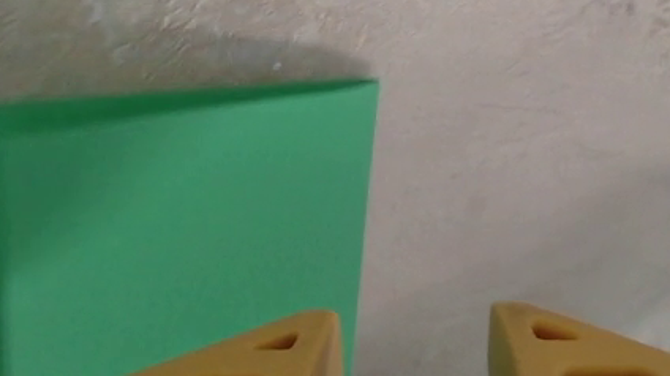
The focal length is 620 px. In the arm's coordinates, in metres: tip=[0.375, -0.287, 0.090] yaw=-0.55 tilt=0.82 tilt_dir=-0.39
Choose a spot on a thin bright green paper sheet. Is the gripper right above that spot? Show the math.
Thin bright green paper sheet: pixel (138, 229)
Where the gripper would land: (200, 196)
Gap right in the image ≈ -0.015 m
Gap up in the image ≈ -0.003 m
Image right, in the arm's axes = (cos(yaw), sin(yaw)) = (cos(-0.55), sin(-0.55)) = (0.853, -0.523)
Image up, in the arm's axes = (-sin(yaw), cos(yaw)) = (0.523, 0.853)
Move = gap right × image right + gap up × image up = -0.015 × (0.853, -0.523) + (-0.003) × (0.523, 0.853) = (-0.014, 0.005) m
New position = tip + move = (0.375, -0.287) + (-0.014, 0.005) = (0.361, -0.282) m
Length of the move = √((-0.014)² + 0.005²) = 0.015 m
Lined up (within 0.02 m)? 0.015 < 0.02, so yes
